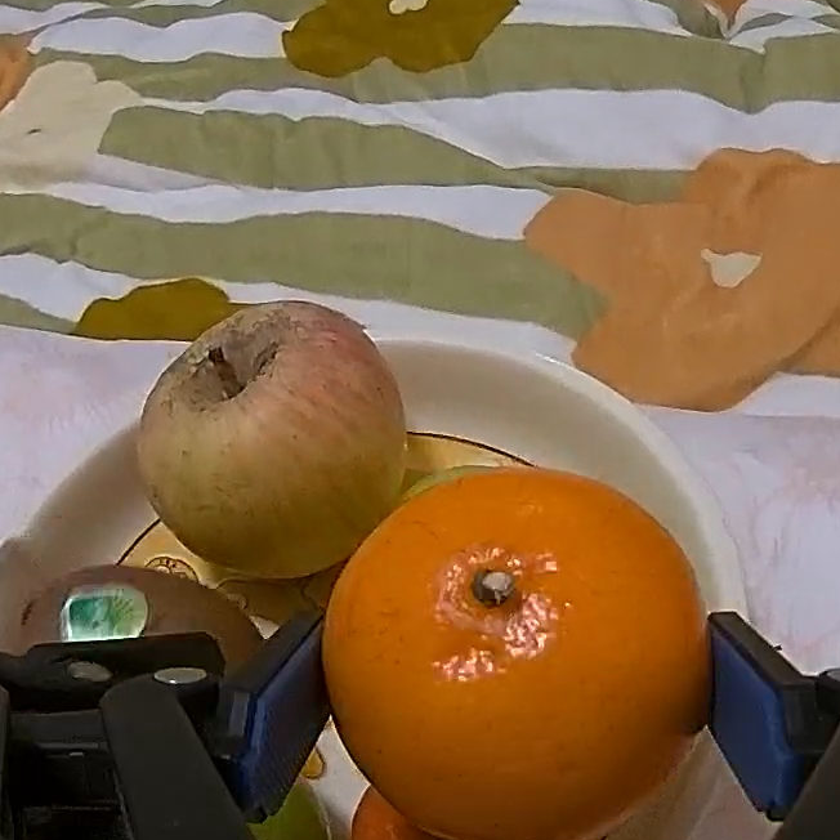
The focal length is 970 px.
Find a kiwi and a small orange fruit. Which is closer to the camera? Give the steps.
Kiwi: pixel (183, 607), depth ~ 21.5 cm
Small orange fruit: pixel (512, 635), depth ~ 11.4 cm
Comparison: 11.4 < 21.5
Closer to the camera: small orange fruit
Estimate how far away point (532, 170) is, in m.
0.706
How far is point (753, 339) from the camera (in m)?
0.564
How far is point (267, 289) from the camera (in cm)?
65.7
